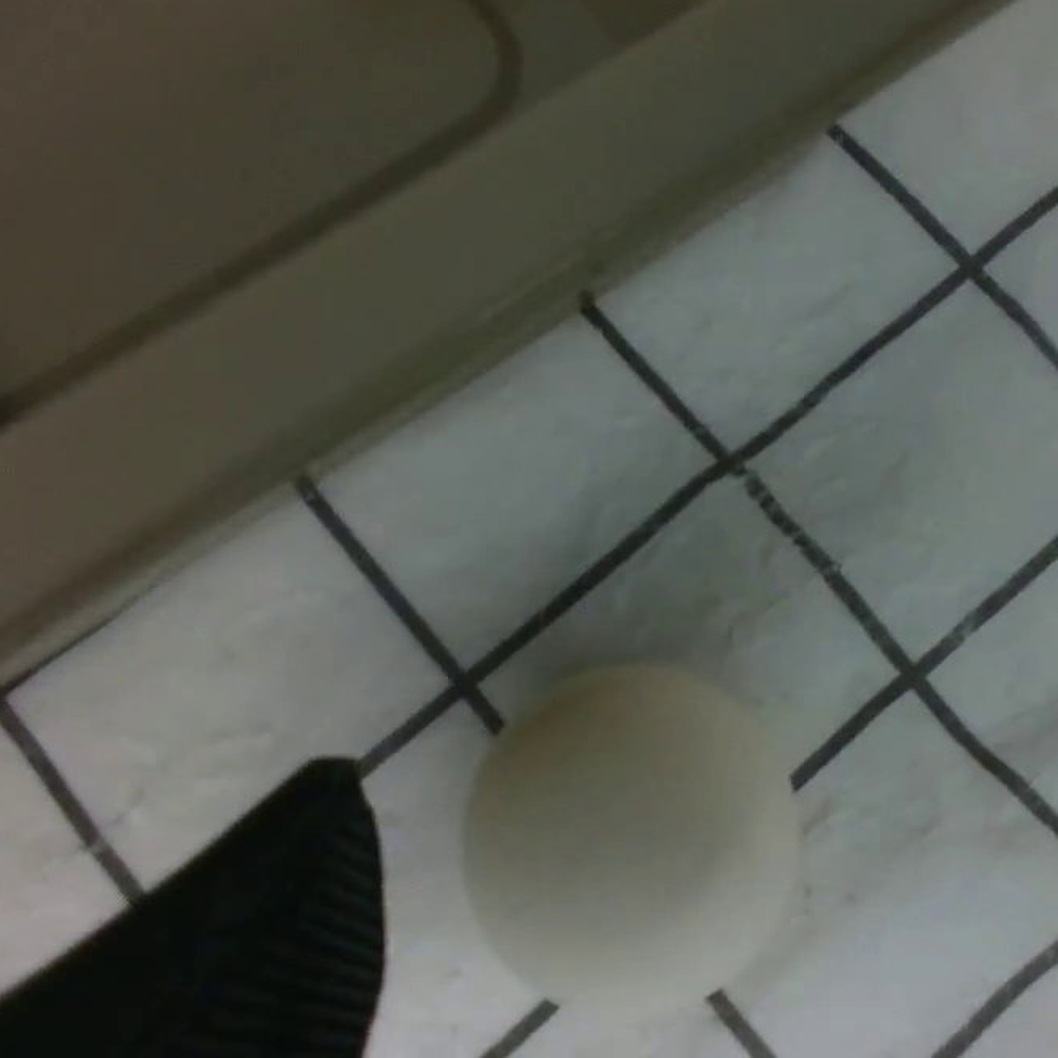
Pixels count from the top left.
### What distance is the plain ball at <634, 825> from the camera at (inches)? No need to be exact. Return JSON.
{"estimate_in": 6}

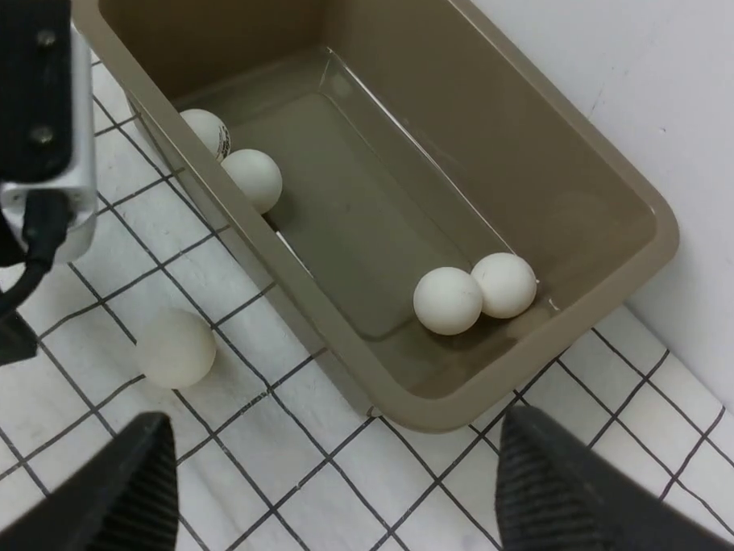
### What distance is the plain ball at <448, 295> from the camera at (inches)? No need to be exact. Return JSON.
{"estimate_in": 16}

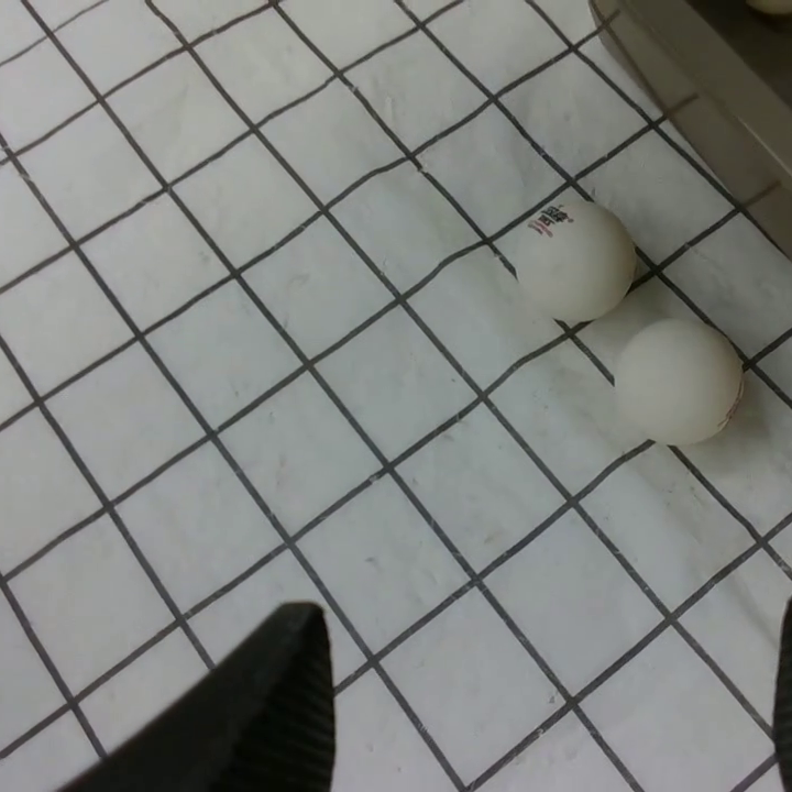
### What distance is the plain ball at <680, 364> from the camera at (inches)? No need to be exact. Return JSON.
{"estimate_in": 12}

